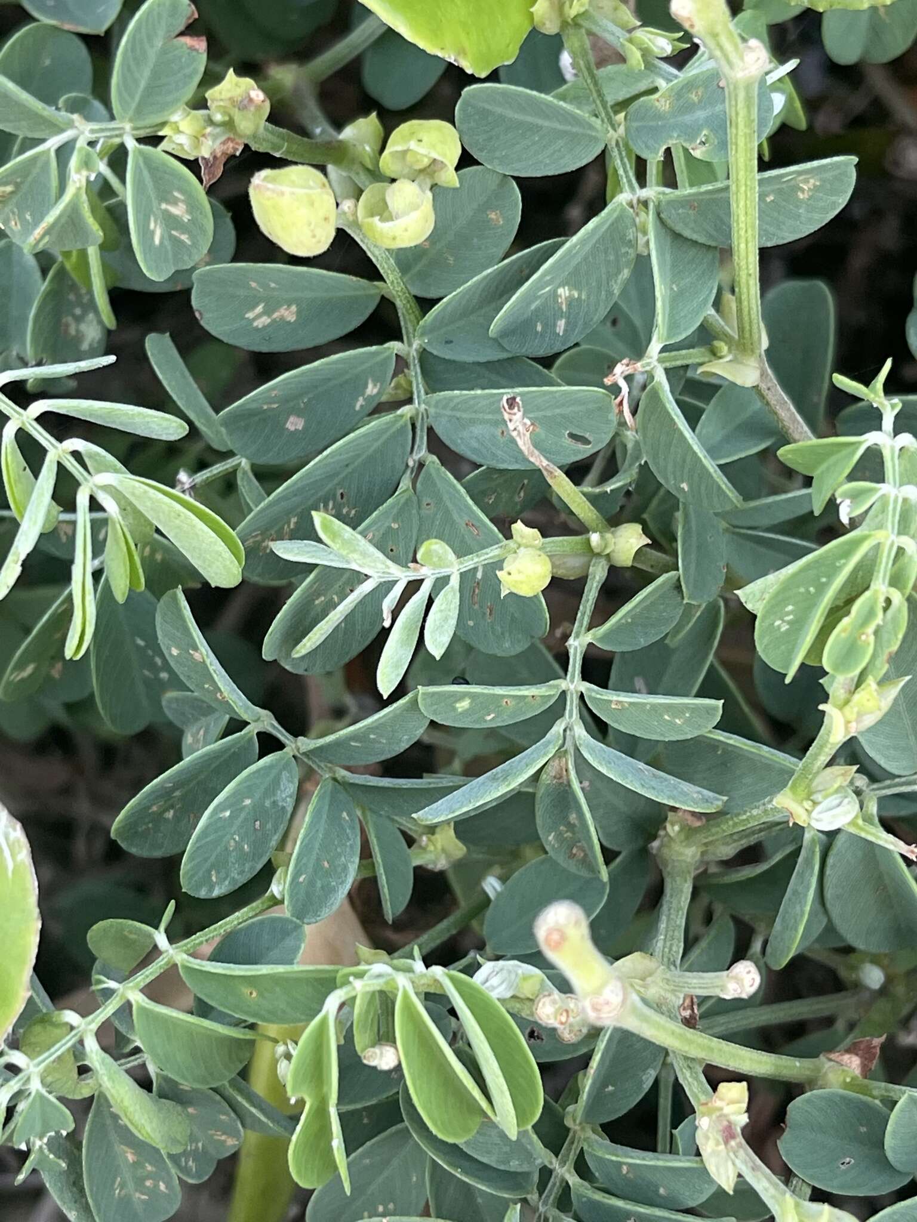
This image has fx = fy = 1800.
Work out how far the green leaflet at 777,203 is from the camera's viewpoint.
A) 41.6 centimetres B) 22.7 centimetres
B) 22.7 centimetres

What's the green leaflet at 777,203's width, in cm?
0.9 centimetres

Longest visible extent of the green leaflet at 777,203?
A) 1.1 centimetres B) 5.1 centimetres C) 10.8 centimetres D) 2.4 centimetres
D) 2.4 centimetres

